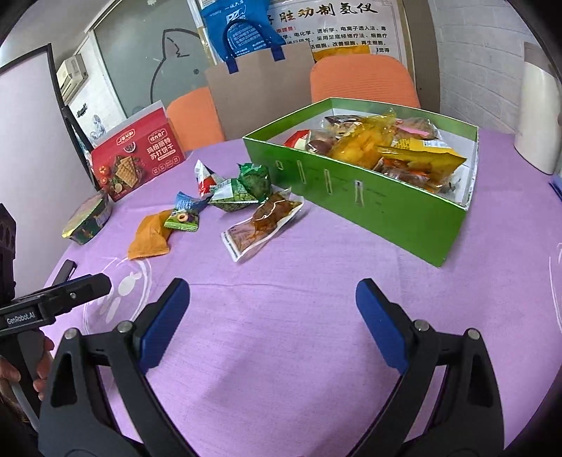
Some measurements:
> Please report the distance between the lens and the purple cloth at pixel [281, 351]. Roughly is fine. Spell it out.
One hundred thirty-eight millimetres
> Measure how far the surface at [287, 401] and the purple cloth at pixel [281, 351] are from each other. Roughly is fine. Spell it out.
Forty millimetres
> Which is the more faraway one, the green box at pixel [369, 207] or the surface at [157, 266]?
The surface at [157, 266]
